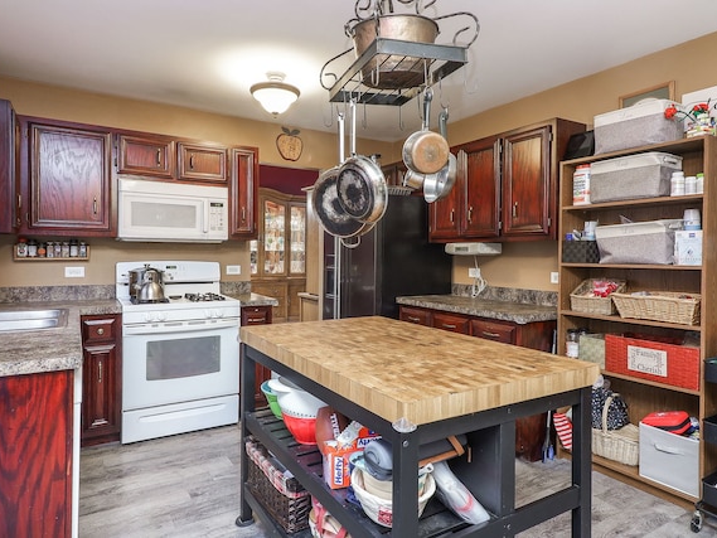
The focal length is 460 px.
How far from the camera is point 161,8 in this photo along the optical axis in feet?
7.87

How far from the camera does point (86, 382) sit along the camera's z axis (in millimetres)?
3049

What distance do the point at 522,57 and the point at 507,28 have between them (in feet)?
1.45

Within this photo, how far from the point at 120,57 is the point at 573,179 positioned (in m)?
3.04

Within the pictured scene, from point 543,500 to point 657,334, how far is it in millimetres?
1895

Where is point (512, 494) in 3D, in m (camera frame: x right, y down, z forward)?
(0.45, 0.67, 1.38)

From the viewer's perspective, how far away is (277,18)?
250 centimetres

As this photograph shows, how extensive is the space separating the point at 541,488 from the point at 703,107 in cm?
224

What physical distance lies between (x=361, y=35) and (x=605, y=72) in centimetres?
225

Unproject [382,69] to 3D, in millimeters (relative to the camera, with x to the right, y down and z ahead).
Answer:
(91, -762, 1780)

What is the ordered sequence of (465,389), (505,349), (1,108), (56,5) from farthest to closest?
(1,108) → (56,5) → (505,349) → (465,389)

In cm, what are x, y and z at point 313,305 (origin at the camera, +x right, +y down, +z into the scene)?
(-58, 47, 595)

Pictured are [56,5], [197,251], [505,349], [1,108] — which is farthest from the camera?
[197,251]

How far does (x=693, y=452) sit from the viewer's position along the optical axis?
7.83 ft

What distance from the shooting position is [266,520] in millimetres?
1940

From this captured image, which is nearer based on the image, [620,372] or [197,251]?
[620,372]

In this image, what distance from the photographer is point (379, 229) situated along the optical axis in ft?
12.9

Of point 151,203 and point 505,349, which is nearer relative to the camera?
point 505,349

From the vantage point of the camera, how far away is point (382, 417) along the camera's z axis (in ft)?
3.98

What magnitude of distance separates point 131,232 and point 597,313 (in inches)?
128

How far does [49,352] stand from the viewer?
1633 millimetres

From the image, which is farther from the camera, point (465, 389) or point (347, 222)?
point (347, 222)

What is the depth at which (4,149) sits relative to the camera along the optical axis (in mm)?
2902
